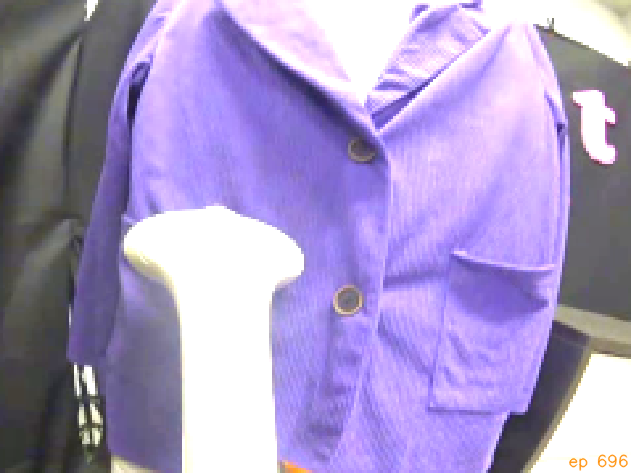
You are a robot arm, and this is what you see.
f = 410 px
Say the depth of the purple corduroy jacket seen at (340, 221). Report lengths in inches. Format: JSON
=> {"result_in": 12.3}
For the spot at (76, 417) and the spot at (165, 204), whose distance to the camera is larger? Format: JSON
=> {"result": "spot at (76, 417)"}
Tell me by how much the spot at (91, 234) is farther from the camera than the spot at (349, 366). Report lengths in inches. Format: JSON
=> {"result_in": 2.9}
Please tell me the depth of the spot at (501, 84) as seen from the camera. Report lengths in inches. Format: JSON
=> {"result_in": 13.7}
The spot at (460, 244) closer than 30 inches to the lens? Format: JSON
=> {"result": true}
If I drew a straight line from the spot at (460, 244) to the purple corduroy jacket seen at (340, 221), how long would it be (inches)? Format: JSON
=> {"result_in": 3.9}
